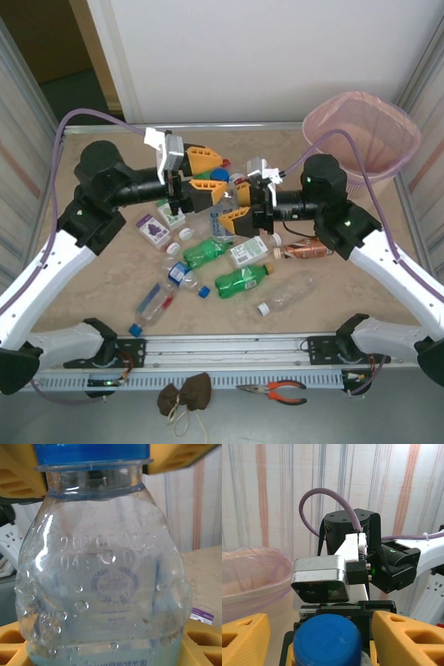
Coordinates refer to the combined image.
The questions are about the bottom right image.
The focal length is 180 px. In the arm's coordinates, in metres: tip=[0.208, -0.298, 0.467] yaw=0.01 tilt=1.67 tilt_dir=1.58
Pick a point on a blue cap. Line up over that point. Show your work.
Blue cap: pixel (326, 640)
Where the gripper would land: (319, 627)
Error right in the image ~ 0.004 m
Error up in the image ~ -0.009 m
Image right, in the arm's axes = (cos(yaw), sin(yaw)) = (cos(0.01), sin(0.01)) = (1.000, 0.010)
Image up, in the arm's axes = (-sin(yaw), cos(yaw)) = (-0.010, 1.000)
Move = error right * image right + error up * image up = 0.004 * (1.000, 0.010) + (-0.009) * (-0.010, 1.000) = (0.004, -0.009) m
New position = tip + move = (0.208, -0.298) + (0.004, -0.009) = (0.212, -0.307) m
Length of the move = sqrt(0.004**2 + (-0.009)**2) = 0.010 m
Already lined up (within 0.02 m)? 0.010 < 0.02, so yes
